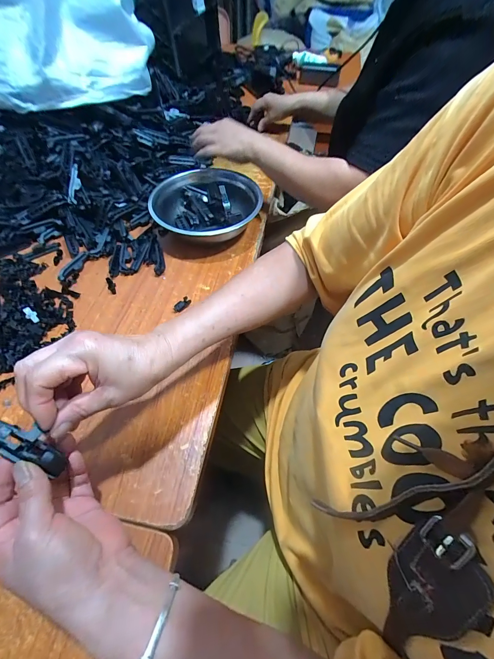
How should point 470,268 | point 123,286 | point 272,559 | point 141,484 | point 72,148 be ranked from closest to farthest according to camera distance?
point 470,268
point 141,484
point 272,559
point 123,286
point 72,148

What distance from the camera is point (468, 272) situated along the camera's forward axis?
0.607ft

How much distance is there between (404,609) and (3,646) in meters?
0.34

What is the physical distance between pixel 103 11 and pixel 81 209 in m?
0.36

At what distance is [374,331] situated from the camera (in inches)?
9.70

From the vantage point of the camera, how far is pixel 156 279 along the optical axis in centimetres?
50.6

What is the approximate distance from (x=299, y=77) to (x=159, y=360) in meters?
1.28

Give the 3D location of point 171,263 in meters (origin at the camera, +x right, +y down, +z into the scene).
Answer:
(-0.135, -0.119, 0.525)

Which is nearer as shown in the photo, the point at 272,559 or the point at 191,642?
the point at 191,642

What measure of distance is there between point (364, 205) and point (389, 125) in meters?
0.26

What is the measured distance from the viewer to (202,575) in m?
0.72

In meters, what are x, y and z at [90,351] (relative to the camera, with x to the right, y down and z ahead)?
(-0.128, 0.018, 0.240)

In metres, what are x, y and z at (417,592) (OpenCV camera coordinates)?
(0.103, 0.158, 0.176)

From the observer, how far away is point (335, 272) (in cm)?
31.4

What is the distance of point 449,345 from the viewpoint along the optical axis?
189 mm

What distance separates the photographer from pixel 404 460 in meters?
0.20

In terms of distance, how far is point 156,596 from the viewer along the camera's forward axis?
0.713 ft

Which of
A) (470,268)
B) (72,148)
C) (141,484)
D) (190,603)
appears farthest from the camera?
(72,148)

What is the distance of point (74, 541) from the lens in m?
0.21

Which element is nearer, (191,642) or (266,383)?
(191,642)

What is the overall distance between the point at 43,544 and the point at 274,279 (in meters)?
0.30

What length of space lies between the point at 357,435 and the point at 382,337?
82mm

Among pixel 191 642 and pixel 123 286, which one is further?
pixel 123 286
